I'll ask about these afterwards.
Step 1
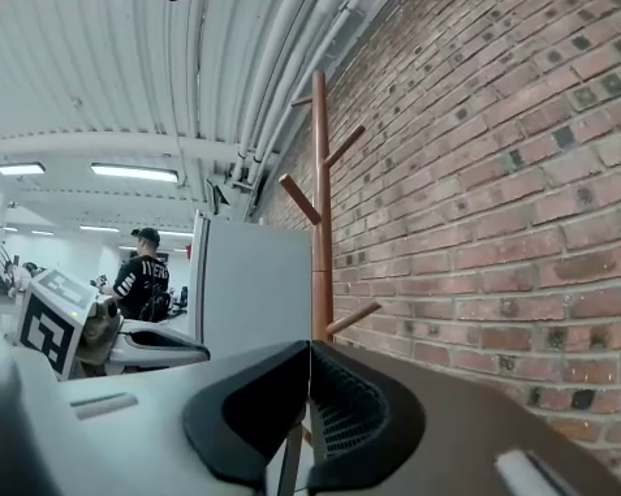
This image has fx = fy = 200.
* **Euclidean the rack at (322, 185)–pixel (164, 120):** 245.3 cm.
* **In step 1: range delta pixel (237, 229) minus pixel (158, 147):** -100.6 cm.
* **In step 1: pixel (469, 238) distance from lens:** 36.3 cm.
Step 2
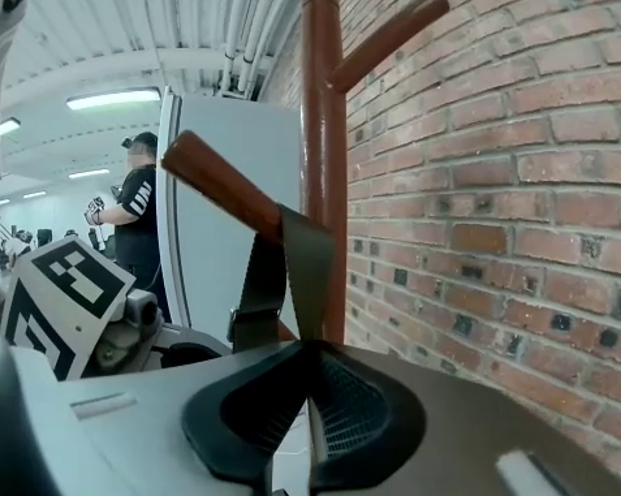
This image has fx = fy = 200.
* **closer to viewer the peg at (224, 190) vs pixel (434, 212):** The peg at (224, 190).
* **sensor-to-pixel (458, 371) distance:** 30.9 cm.
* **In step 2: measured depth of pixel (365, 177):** 55.6 cm.
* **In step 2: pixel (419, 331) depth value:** 41.1 cm.
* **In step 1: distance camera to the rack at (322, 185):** 32.5 cm.
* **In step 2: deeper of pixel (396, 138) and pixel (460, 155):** Pixel (396, 138).
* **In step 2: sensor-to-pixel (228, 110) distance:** 56.9 cm.
